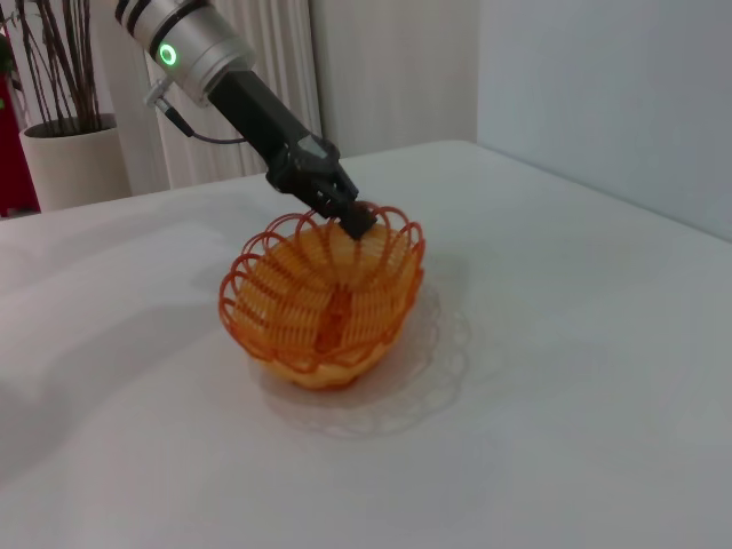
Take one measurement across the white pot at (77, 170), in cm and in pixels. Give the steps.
Actual span ≈ 25.4 cm
Edge pixels: (30, 170), (122, 154)
Span in pixels = √((122 − 30)² + (170 − 154)²) = 93 px
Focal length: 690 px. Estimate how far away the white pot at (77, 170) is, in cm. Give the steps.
Depth = focal length × actual span ÷ span in pixels = 690 × 25.4 ÷ 93 = 188.5 cm
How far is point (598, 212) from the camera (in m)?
0.62
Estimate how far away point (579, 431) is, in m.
0.35
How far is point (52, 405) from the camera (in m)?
0.41
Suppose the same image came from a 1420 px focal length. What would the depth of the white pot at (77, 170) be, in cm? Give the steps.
Depth = focal length × actual span ÷ span in pixels = 1420 × 25.4 ÷ 93 = 387.8 cm
